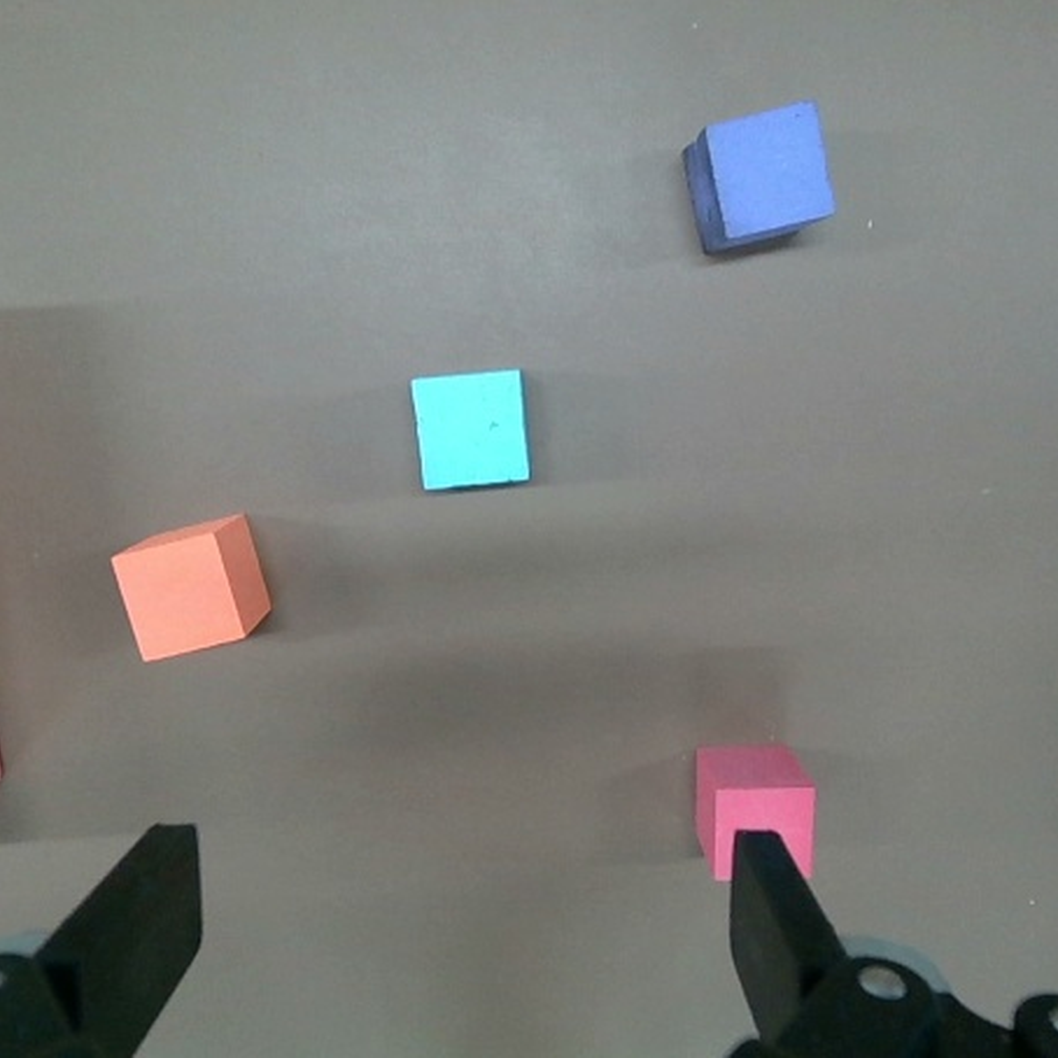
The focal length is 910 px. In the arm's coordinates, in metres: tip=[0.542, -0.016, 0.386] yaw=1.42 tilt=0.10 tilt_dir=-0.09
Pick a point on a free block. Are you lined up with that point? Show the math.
Free block: pixel (756, 171)
Spot straight below the gripper: (505, 488)
Offset right in the picture: about 0.135 m
Offset up in the picture: about 0.171 m
Picture right, in the arm's axes = (cos(yaw), sin(yaw)) = (cos(1.42), sin(1.42)) = (0.150, 0.989)
Picture up, in the arm's axes = (-sin(yaw), cos(yaw)) = (-0.989, 0.150)
Move = offset right * picture right + offset up * picture up = 0.135 * (0.150, 0.989) + 0.171 * (-0.989, 0.150) = (-0.149, 0.159) m
New position = tip + move = (0.542, -0.016) + (-0.149, 0.159) = (0.393, 0.143) m
Distance to move = sqrt((-0.149)^2 + 0.159^2) = 0.218 m
Lined up (within 0.02 m)? 0.218 >= 0.02, so no
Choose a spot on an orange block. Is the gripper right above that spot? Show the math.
Orange block: pixel (189, 581)
Spot straight below the gripper: (505, 488)
Offset right in the picture: about -0.173 m
Offset up in the picture: about -0.036 m
Picture right, in the arm's axes = (cos(yaw), sin(yaw)) = (cos(1.42), sin(1.42)) = (0.150, 0.989)
Picture up, in the arm's axes = (-sin(yaw), cos(yaw)) = (-0.989, 0.150)
Move = offset right * picture right + offset up * picture up = -0.173 * (0.150, 0.989) + (-0.036) * (-0.989, 0.150) = (0.010, -0.176) m
New position = tip + move = (0.542, -0.016) + (0.010, -0.176) = (0.552, -0.192) m
Distance to move = sqrt(0.010^2 + (-0.176)^2) = 0.176 m
Lined up (within 0.02 m)? 0.176 >= 0.02, so no
